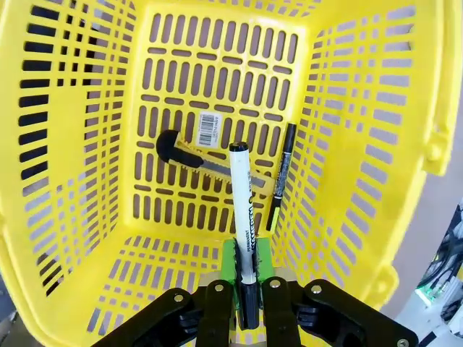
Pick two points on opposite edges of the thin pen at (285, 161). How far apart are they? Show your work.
Actual size ≈ 13.0 cm
Opposite edges: (271, 230), (293, 123)
Size in pixels = √((293 - 271)² + (230 - 123)²) = 109 px
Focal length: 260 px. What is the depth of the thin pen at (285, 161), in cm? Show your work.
Depth = focal length × actual size / size in pixels = 260 × 13.0 / 109 = 31.0 cm
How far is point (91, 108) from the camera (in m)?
0.203
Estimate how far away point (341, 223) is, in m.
0.181
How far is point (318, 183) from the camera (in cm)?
22.1
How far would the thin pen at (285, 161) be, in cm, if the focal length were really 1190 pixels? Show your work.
Depth = focal length × actual size / size in pixels = 1190 × 13.0 / 109 = 141.9 cm
